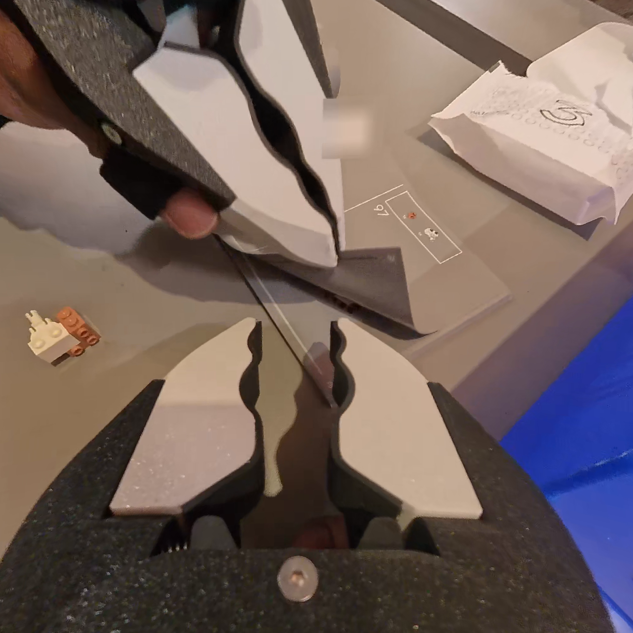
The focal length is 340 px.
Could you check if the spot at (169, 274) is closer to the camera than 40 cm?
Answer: yes
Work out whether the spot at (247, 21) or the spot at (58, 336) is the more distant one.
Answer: the spot at (58, 336)
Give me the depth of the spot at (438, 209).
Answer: 23.1 cm
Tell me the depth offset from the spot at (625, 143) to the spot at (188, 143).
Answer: -13.6 cm
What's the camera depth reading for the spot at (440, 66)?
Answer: 31.1 cm
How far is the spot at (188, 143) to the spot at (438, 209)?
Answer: 17.4 cm
